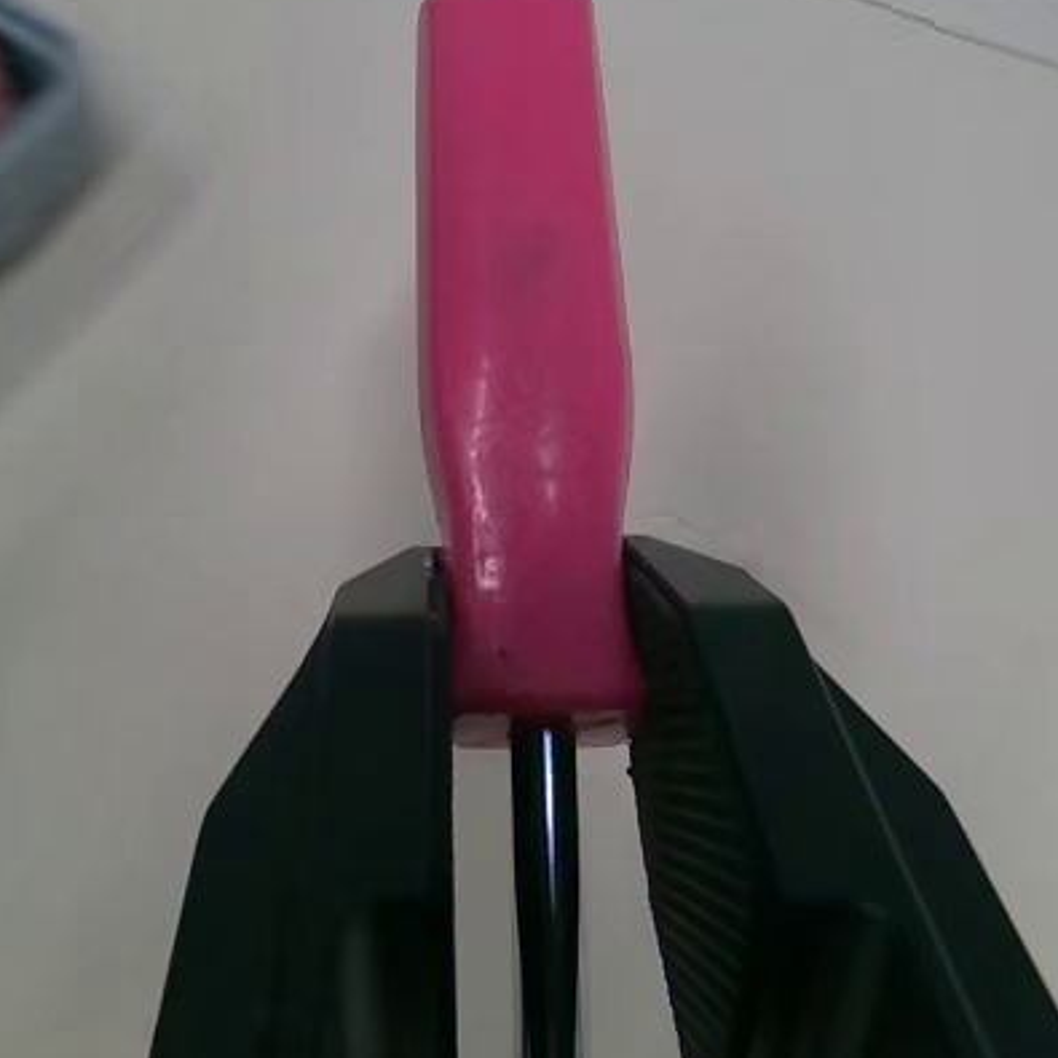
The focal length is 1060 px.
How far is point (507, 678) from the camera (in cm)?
8.6
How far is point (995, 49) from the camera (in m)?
0.244
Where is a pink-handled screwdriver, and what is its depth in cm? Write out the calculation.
Location: (526, 424)
Edges: (446, 539), (620, 532)
Span in pixels = √((620 - 446)² + (539 - 532)²) = 174 px
Physical span ≈ 1.5 cm
Distance = focal length × physical span / span in pixels = 1060 × 1.5 / 174 = 9.1 cm
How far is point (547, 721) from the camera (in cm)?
8.8
